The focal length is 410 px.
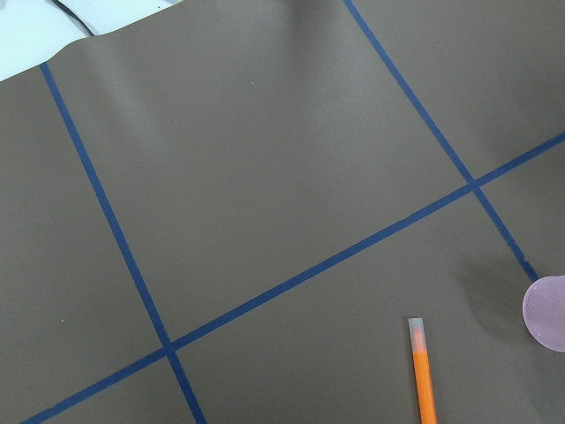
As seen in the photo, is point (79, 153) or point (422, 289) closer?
point (422, 289)

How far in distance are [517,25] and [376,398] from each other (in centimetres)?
51.2

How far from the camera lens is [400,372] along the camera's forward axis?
44.6cm

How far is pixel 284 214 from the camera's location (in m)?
0.486

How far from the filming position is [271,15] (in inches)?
21.62

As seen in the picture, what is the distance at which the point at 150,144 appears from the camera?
1.660ft

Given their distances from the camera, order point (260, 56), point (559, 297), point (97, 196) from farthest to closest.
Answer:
1. point (260, 56)
2. point (97, 196)
3. point (559, 297)

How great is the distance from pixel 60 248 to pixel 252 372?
263mm

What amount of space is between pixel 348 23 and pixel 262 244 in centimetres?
31.8

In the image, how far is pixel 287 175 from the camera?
497mm

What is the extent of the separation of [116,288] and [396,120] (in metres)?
0.392

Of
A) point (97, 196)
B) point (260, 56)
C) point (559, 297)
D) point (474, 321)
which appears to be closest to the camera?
point (559, 297)

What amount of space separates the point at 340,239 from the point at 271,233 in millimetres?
81

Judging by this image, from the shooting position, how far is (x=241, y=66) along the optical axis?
0.531m

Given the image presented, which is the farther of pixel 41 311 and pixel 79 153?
pixel 79 153

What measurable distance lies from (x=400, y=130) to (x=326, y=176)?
0.112 metres

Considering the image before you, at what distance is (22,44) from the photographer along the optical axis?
65.5cm

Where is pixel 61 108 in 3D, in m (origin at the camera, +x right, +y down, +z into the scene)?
(-0.279, -0.133, 0.516)

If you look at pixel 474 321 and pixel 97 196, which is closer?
pixel 474 321

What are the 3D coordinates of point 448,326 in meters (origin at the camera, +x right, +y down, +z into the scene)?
(0.186, 0.126, 0.457)

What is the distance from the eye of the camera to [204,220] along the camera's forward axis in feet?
1.589

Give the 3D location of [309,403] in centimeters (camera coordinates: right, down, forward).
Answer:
(2.9, 20.3, 43.8)

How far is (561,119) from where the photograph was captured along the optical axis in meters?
0.517
